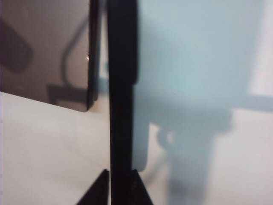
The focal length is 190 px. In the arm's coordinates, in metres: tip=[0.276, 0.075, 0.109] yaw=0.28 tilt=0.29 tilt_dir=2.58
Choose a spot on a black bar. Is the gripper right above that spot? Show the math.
Black bar: pixel (121, 85)
Where the gripper would land: (147, 116)
Gap right in the image: about -0.021 m
Gap up in the image: about 0.027 m
Image right, in the arm's axes = (cos(yaw), sin(yaw)) = (cos(0.28), sin(0.28)) = (0.961, 0.276)
Image up, in the arm's axes = (-sin(yaw), cos(yaw)) = (-0.276, 0.961)
Move = gap right * image right + gap up * image up = -0.021 * (0.961, 0.276) + 0.027 * (-0.276, 0.961) = (-0.028, 0.020) m
Goal = tip + move = (0.276, 0.075) + (-0.028, 0.020) = (0.248, 0.095) m
Length of the move = sqrt((-0.028)^2 + 0.020^2) = 0.034 m
Lined up (within 0.02 m)? 0.034 >= 0.02, so no
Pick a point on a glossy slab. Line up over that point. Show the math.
Glossy slab: pixel (47, 51)
Where the gripper would land: (147, 116)
Gap right in the image: about -0.071 m
Gap up in the image: about 0.055 m
Image right, in the arm's axes = (cos(yaw), sin(yaw)) = (cos(0.28), sin(0.28)) = (0.961, 0.276)
Image up, in the arm's axes = (-sin(yaw), cos(yaw)) = (-0.276, 0.961)
Move = gap right * image right + gap up * image up = -0.071 * (0.961, 0.276) + 0.055 * (-0.276, 0.961) = (-0.083, 0.033) m
Goal = tip + move = (0.276, 0.075) + (-0.083, 0.033) = (0.193, 0.108) m
Length of the move = sqrt((-0.083)^2 + 0.033^2) = 0.089 m
Already lined up (within 0.02 m)? 0.089 >= 0.02, so no
